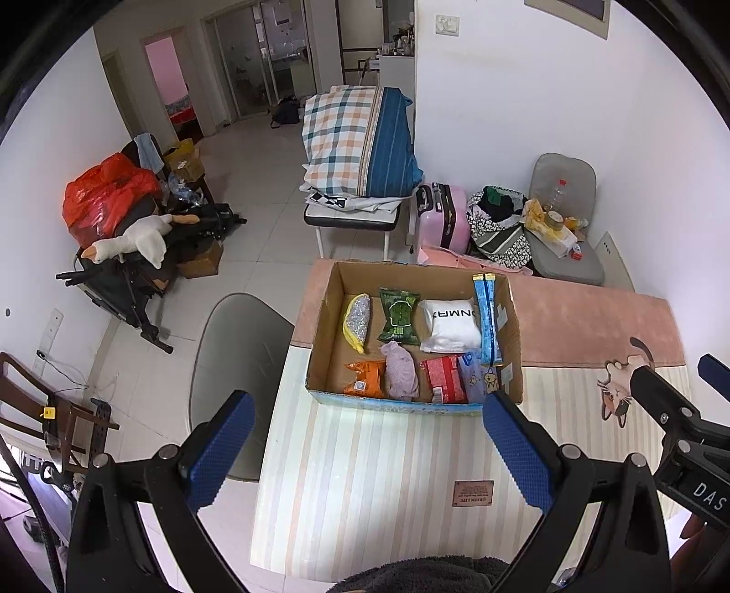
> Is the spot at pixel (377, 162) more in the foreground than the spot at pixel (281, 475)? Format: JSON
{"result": false}
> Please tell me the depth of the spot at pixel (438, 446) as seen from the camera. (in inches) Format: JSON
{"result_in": 16.9}
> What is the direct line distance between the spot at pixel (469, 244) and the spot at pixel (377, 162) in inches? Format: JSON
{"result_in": 20.9}
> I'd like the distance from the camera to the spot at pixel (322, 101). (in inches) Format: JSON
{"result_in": 40.6}
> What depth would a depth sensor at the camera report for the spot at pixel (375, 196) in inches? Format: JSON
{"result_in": 44.7}
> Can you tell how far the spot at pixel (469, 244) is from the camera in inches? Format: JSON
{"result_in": 45.3}
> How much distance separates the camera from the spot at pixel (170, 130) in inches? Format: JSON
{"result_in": 90.5}
